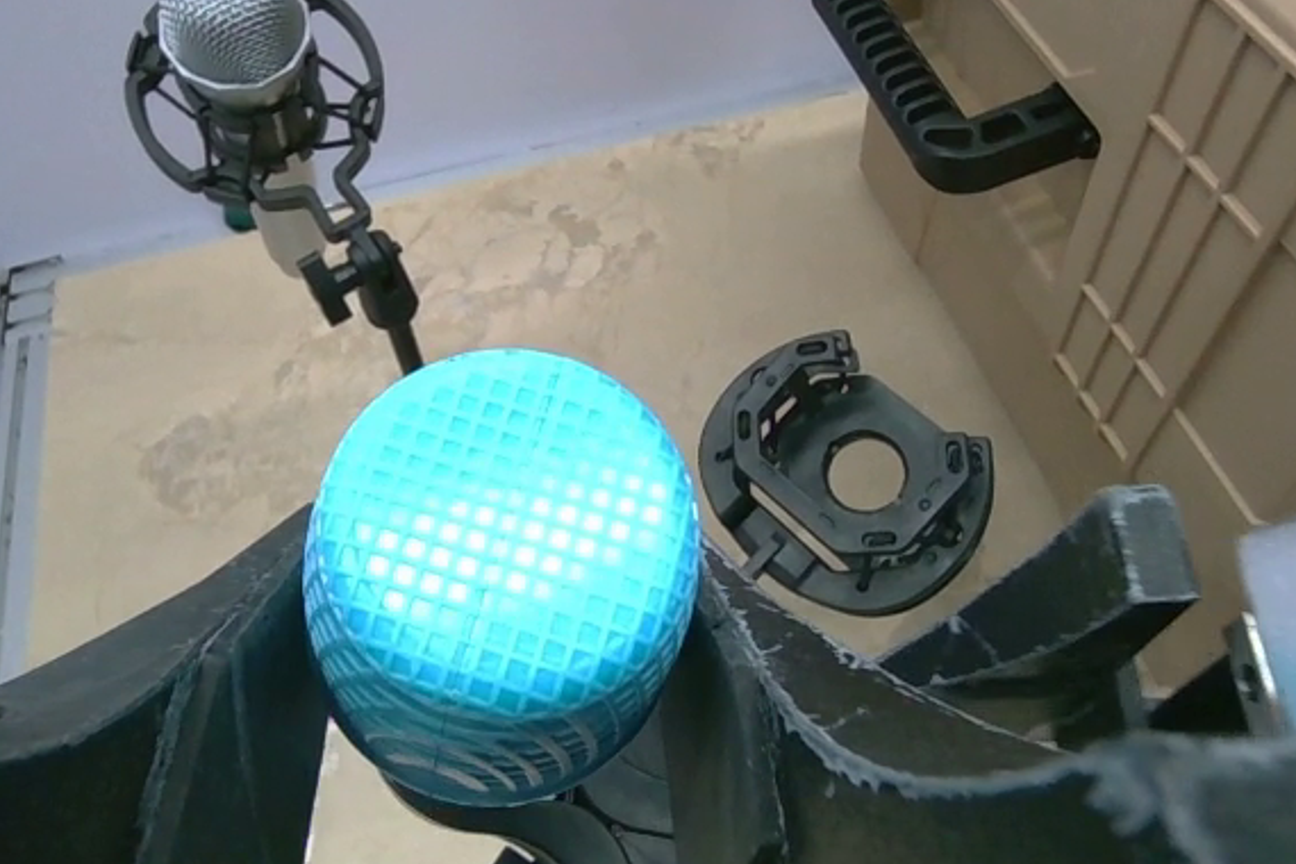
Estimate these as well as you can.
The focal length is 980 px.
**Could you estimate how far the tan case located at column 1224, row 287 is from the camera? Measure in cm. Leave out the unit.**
28.3

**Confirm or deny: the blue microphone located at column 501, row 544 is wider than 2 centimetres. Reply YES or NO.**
YES.

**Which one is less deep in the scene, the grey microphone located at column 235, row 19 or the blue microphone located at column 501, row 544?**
blue microphone

